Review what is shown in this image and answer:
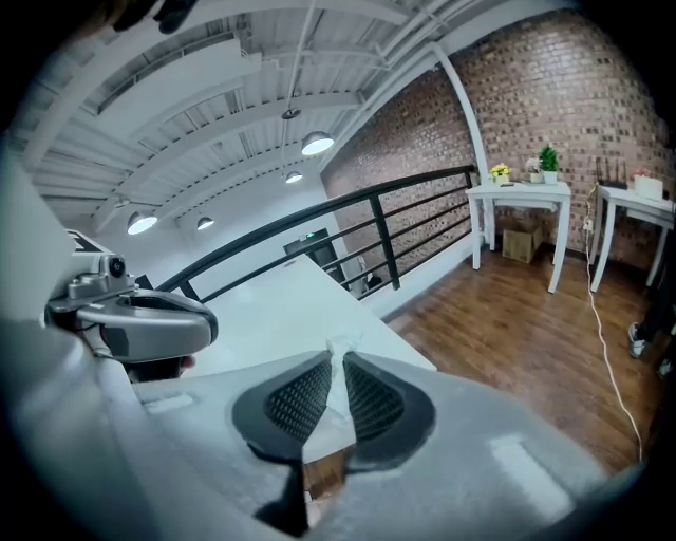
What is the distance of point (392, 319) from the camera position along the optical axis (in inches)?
50.12

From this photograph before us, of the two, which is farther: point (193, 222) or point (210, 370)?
point (193, 222)

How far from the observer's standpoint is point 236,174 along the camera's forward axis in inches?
137.28

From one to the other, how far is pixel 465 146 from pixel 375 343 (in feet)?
8.488

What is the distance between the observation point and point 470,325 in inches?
34.89

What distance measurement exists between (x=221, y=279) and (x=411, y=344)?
6.580 metres

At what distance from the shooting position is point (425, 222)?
1.327m

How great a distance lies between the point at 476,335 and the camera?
803 millimetres

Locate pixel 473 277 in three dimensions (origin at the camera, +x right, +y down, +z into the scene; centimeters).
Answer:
(131.2, 4.7, 125.6)

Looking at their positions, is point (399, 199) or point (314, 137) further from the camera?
point (399, 199)

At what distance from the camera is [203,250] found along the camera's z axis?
4.688 meters

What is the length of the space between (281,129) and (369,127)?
194.8 cm

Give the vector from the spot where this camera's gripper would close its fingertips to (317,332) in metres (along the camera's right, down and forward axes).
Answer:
(-0.027, 0.052, 0.163)

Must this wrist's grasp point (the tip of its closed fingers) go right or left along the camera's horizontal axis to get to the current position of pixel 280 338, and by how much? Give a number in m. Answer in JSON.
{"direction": "left", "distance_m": 0.102}

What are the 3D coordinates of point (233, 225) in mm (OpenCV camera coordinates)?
(-3591, -1637, 4881)

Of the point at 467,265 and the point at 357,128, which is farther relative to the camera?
the point at 357,128

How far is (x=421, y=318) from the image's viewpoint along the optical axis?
1149 millimetres

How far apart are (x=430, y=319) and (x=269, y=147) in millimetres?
4973

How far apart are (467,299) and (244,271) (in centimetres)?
654.0

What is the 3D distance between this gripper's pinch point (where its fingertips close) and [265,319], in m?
0.323

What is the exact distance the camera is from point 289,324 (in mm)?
317

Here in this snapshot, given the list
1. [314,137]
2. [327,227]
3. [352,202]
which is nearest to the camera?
[352,202]

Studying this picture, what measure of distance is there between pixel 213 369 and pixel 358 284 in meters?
4.941

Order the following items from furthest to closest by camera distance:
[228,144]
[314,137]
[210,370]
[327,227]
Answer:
1. [327,227]
2. [228,144]
3. [314,137]
4. [210,370]

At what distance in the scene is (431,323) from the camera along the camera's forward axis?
1.064m

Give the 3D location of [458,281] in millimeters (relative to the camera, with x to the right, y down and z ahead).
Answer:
(1163, 87, 1305)

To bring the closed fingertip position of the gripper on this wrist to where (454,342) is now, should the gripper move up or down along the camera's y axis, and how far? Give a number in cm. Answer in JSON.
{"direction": "down", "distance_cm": 40.5}
